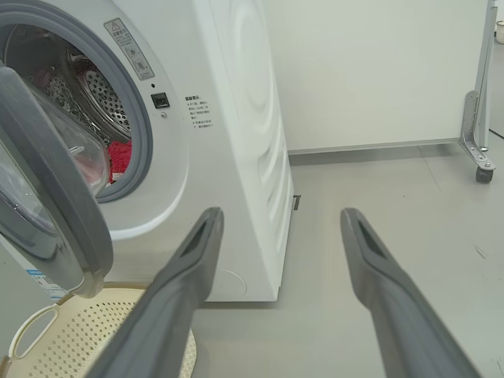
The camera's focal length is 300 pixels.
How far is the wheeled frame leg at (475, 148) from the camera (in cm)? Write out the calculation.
Physical size ≈ 24.5 cm
Edges: (464, 102), (483, 182)
Size in pixels = √((483 - 464)² + (182 - 102)²) = 82 px
Depth = focal length · physical size / size in pixels = 300 · 24.5 / 82 = 89.6 cm
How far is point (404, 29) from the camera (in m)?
0.80
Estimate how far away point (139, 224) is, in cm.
56.0
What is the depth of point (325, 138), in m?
1.03
